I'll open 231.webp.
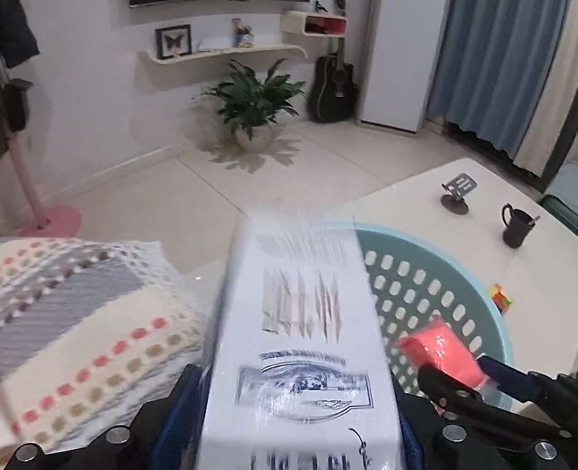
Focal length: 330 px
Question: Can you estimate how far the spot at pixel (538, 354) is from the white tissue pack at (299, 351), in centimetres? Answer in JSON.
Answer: {"value_cm": 70.4}

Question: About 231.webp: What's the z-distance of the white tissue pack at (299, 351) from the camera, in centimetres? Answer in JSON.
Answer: {"value_cm": 9.9}

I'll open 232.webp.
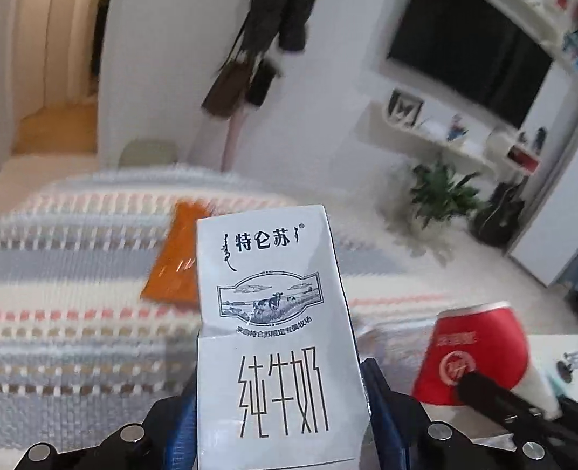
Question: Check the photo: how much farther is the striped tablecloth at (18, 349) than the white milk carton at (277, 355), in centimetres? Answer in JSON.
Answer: {"value_cm": 4.8}

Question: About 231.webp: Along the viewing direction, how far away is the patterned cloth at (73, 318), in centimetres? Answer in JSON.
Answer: {"value_cm": 14.6}

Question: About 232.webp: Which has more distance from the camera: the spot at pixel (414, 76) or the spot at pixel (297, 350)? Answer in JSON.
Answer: {"value": "spot at pixel (414, 76)"}

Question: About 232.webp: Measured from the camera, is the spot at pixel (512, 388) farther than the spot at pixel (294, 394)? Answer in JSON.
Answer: {"value": true}

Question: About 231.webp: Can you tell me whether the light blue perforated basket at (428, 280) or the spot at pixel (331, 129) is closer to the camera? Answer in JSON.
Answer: {"value": "light blue perforated basket at (428, 280)"}

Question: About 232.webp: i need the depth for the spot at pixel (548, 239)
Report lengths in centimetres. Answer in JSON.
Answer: {"value_cm": 197.0}

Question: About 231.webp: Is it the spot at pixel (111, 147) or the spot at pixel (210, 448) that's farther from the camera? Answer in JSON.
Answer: {"value": "spot at pixel (111, 147)"}

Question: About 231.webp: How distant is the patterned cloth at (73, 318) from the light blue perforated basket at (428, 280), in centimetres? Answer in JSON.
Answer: {"value_cm": 33.6}

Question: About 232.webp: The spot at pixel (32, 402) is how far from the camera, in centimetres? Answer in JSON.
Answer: {"value_cm": 13.2}

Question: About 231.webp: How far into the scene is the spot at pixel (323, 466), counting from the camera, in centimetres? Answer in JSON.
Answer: {"value_cm": 6.9}

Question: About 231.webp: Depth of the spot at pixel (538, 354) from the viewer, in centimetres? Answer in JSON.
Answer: {"value_cm": 52.1}

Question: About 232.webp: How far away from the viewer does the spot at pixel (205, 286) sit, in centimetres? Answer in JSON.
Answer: {"value_cm": 12.2}

